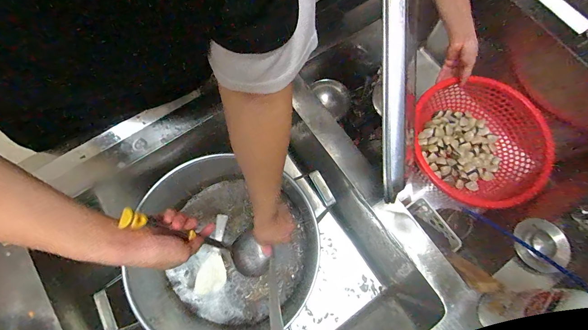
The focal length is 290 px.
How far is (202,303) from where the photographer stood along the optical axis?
682 millimetres

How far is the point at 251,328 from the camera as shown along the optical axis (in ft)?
2.157

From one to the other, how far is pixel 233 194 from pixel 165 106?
0.306 m

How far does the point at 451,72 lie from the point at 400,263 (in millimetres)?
500

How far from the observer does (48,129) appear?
0.414m

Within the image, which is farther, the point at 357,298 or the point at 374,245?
the point at 357,298

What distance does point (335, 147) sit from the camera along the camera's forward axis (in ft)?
1.743

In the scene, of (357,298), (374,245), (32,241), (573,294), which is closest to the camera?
(32,241)

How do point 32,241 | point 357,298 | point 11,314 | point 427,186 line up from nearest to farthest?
point 32,241
point 11,314
point 357,298
point 427,186

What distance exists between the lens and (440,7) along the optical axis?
2.135 ft

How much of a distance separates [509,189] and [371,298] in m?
0.460

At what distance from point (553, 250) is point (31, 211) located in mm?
715

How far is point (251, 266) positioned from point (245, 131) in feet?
1.108

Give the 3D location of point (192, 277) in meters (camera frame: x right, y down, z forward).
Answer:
(-0.243, 0.271, 0.695)

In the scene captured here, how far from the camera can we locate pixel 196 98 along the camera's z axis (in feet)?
1.709

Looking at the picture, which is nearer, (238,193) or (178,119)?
(178,119)

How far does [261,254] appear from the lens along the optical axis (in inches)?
23.82

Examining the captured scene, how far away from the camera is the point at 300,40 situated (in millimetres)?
296

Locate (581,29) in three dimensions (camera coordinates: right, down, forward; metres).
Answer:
(0.610, -0.289, 0.614)

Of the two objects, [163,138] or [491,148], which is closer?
[163,138]

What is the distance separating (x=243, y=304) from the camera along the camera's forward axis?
67.9 centimetres

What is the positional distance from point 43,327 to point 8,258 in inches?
4.98

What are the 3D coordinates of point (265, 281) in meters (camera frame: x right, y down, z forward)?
(-0.070, 0.281, 0.699)
